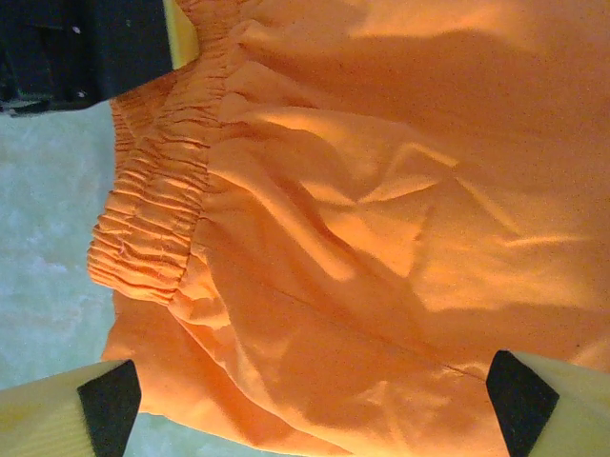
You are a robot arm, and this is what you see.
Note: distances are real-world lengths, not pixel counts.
The estimated distance from pixel (x=278, y=115) to pixel (x=211, y=147) is 37 millimeters.
Along the camera's viewing axis, pixel (x=500, y=110) is 166 millimeters out.
In camera coordinates, pixel (x=278, y=115) has a depth of 181 millimeters.
From the lens, pixel (x=263, y=294) is about 171 millimeters away.
